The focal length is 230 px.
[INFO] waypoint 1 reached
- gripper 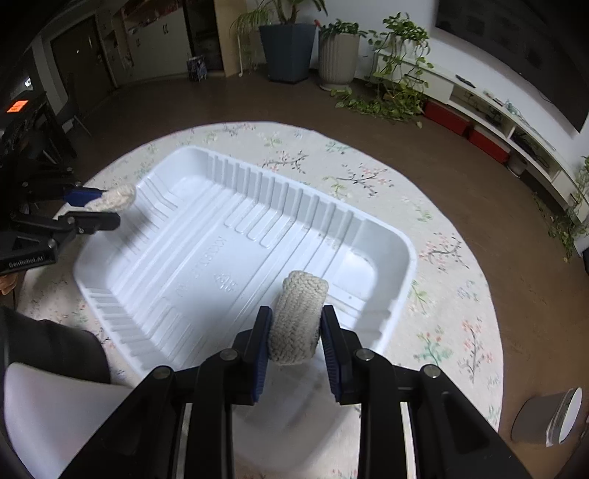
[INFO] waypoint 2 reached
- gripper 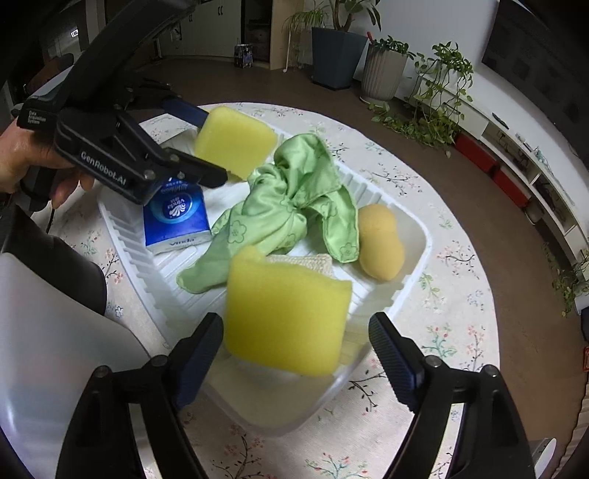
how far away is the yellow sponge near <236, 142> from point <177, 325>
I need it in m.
approx. 0.147 meters
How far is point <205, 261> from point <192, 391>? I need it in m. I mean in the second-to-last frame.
approx. 0.141 meters
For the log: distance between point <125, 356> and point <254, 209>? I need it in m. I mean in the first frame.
approx. 0.175 meters
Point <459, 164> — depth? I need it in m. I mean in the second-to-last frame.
approx. 0.971 meters
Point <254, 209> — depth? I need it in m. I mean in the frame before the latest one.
approx. 0.215 meters
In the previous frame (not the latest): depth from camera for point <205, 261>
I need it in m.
approx. 0.189 meters
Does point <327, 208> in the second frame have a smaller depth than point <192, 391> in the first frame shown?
nope
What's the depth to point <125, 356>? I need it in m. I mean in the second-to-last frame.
approx. 0.117 meters
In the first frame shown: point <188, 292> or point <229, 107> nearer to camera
point <188, 292>
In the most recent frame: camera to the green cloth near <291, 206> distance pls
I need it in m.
approx. 0.142 meters
